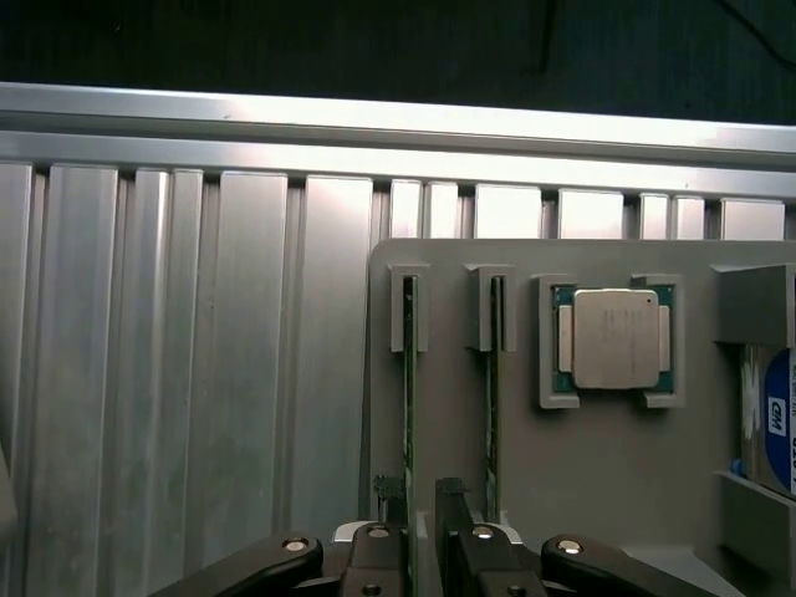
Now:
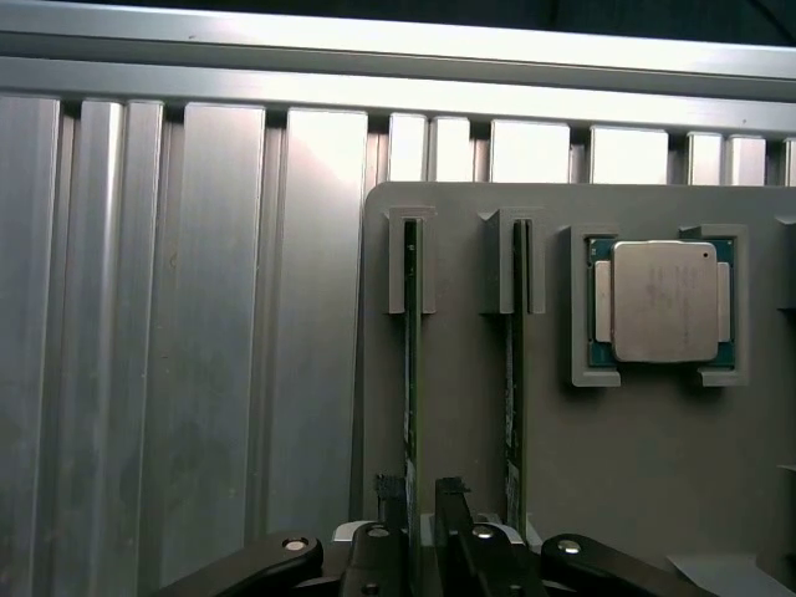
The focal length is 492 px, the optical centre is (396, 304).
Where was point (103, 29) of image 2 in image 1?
[154, 111]
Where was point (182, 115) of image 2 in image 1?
[218, 181]
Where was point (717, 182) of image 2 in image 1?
[663, 234]
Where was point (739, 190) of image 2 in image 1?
[680, 244]
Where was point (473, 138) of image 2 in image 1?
[461, 196]
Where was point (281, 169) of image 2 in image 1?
[301, 226]
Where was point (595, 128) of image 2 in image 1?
[562, 191]
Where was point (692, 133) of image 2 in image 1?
[643, 194]
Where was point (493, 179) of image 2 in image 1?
[476, 234]
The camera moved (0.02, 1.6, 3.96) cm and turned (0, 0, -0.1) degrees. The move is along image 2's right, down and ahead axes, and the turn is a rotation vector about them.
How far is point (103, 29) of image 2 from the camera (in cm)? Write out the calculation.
In image 1: (154, 111)
Lens distortion: small
With the camera's turn undone = (154, 111) rotated by (0, 0, 0.1) degrees = (154, 111)
Parallax in y = 111 − 29 = 82 px
Pixels from centre = 111 − 304 = -193 px
Depth = (focal length × move down − pixels from centre × move ahead) ÷ parallax = (492 × 1.6 − (-193) × 3.96) ÷ 82 = (787.2 − (-764.28)) ÷ 82 = 1551.48 ÷ 82 = 18.9 cm
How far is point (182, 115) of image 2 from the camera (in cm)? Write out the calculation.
In image 1: (218, 181)
Lens distortion: small
With the camera's turn undone = (218, 181) rotated by (0, 0, 0.1) degrees = (218, 181)
Parallax in y = 181 − 115 = 66 px
Pixels from centre = 181 − 304 = -123 px
Depth = (focal length × move down − pixels from centre × move ahead) ÷ parallax = (492 × 1.6 − (-123) × 3.96) ÷ 66 = (787.2 − (-487.08)) ÷ 66 = 1274.28 ÷ 66 = 19.3 cm
